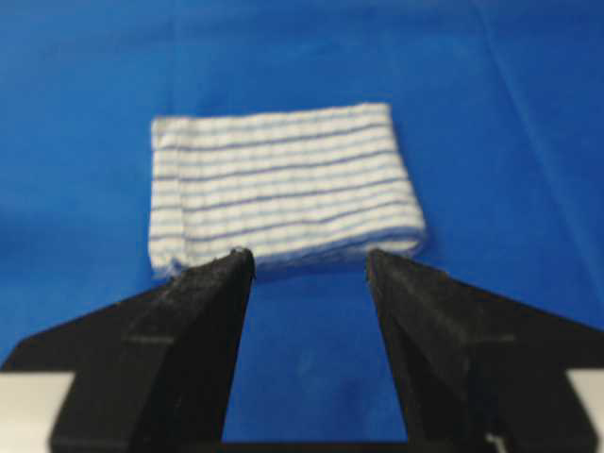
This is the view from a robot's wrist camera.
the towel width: 7.1 in
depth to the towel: 16.9 in
